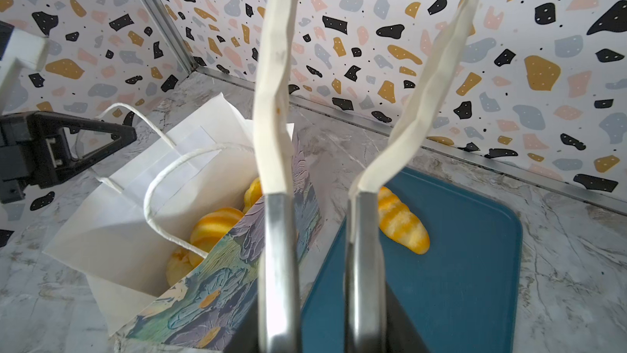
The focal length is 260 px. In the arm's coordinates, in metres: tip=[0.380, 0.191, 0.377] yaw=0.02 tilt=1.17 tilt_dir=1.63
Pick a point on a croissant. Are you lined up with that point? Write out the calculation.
Croissant: at (401, 225)
Where the gripper would land if it went straight down: (322, 289)
Error right in the picture ~ 0.097 m
Error up in the picture ~ 0.150 m
Picture right, in the arm's axes = (cos(yaw), sin(yaw)) = (cos(0.02), sin(0.02)) = (1.000, 0.020)
Picture up, in the arm's axes = (-sin(yaw), cos(yaw)) = (-0.020, 1.000)
Move = error right * picture right + error up * picture up = 0.097 * (1.000, 0.020) + 0.150 * (-0.020, 1.000) = (0.094, 0.152) m
Goal = tip + move = (0.380, 0.191) + (0.094, 0.152) = (0.474, 0.343) m
Length of the move = sqrt(0.094**2 + 0.152**2) = 0.179 m
Lined up (within 0.02 m)? 0.179 >= 0.02, so no
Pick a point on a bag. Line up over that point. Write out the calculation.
Bag: at (105, 243)
Where the gripper would land if it went straight down: (322, 289)
Error right in the picture ~ -0.231 m
Error up in the picture ~ 0.074 m
Picture right, in the arm's axes = (cos(yaw), sin(yaw)) = (cos(0.02), sin(0.02)) = (1.000, 0.020)
Picture up, in the arm's axes = (-sin(yaw), cos(yaw)) = (-0.020, 1.000)
Move = error right * picture right + error up * picture up = -0.231 * (1.000, 0.020) + 0.074 * (-0.020, 1.000) = (-0.232, 0.069) m
Goal = tip + move = (0.380, 0.191) + (-0.232, 0.069) = (0.148, 0.260) m
Length of the move = sqrt((-0.232)**2 + 0.069**2) = 0.242 m
Lined up before moving (within 0.02 m)? 0.242 >= 0.02, so no
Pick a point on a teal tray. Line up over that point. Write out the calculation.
Teal tray: at (455, 285)
Where the gripper would land if it went straight down: (322, 289)
Error right in the picture ~ 0.167 m
Error up in the picture ~ 0.073 m
Picture right, in the arm's axes = (cos(yaw), sin(yaw)) = (cos(0.02), sin(0.02)) = (1.000, 0.020)
Picture up, in the arm's axes = (-sin(yaw), cos(yaw)) = (-0.020, 1.000)
Move = error right * picture right + error up * picture up = 0.167 * (1.000, 0.020) + 0.073 * (-0.020, 1.000) = (0.166, 0.076) m
Goal = tip + move = (0.380, 0.191) + (0.166, 0.076) = (0.546, 0.267) m
Length of the move = sqrt(0.166**2 + 0.076**2) = 0.183 m
Lined up before moving (within 0.02 m)? 0.183 >= 0.02, so no
